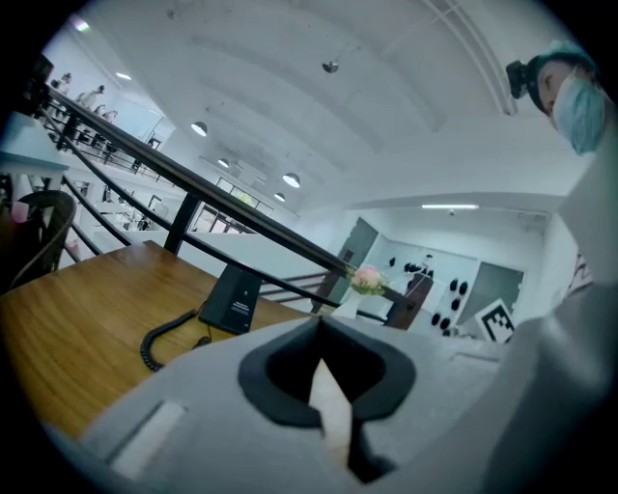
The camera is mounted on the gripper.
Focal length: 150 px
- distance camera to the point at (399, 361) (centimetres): 4.9
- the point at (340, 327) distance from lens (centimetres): 8.4
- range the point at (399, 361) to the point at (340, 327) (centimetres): 4.1
